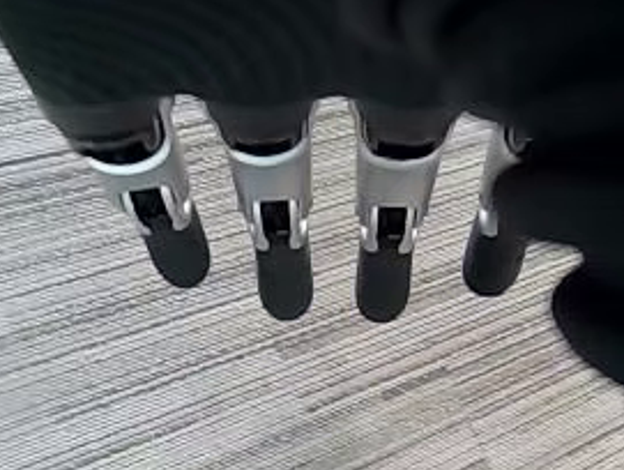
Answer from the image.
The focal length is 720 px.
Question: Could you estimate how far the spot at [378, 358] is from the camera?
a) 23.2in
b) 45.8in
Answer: a)

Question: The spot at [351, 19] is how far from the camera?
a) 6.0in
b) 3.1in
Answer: b)

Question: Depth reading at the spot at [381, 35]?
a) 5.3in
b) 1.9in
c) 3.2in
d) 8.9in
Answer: c)

